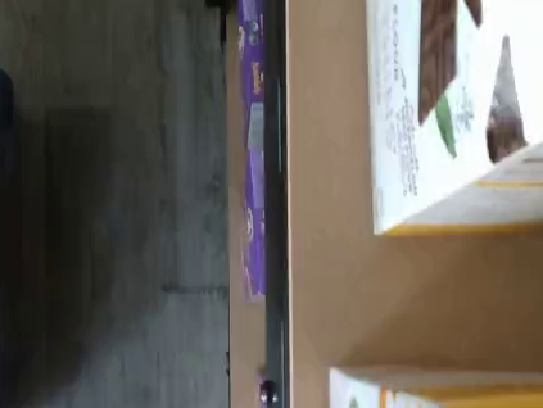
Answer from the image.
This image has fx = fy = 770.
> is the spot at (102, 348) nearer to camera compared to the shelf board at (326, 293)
Nope
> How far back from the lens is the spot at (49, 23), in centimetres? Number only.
102.1
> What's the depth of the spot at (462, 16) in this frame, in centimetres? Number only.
16.9
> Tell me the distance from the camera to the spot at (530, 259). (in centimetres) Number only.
26.9
